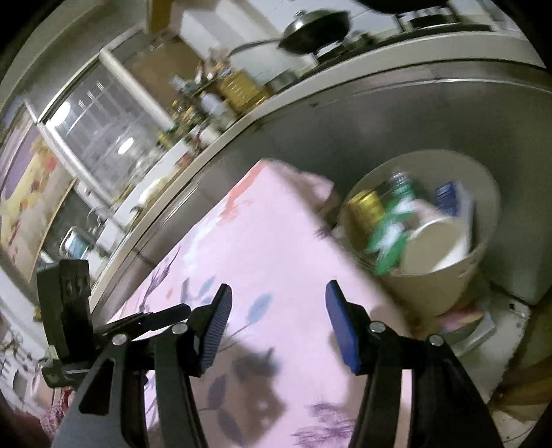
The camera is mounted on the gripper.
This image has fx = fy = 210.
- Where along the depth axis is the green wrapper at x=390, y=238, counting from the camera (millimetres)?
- 169 millimeters
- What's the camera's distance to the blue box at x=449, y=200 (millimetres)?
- 207 millimeters
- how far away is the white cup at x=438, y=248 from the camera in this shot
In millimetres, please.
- 152 millimeters
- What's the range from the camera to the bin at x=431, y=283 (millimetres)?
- 157 millimeters
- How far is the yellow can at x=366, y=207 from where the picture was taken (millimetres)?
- 233 millimeters
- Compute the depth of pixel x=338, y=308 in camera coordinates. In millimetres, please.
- 94 millimeters
